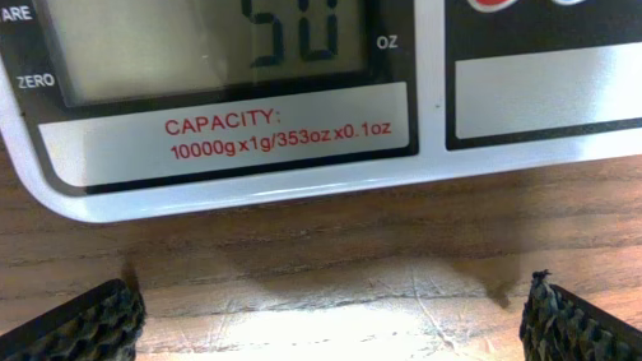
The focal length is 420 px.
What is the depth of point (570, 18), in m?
0.075
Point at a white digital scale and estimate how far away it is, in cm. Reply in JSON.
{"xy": [222, 70], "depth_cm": 7.1}
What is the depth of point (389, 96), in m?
0.076
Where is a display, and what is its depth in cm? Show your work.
Position in the image: (185, 28)
Opposite edges: (55, 41), (363, 13)
Size in the image = sqrt((363 - 55)^2 + (41 - 13)^2) = 309 px
Actual size ≈ 5.1 cm
Distance = focal length * actual size / size in the image = 420 * 5.1 / 309 = 6.9 cm
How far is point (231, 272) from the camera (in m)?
0.099
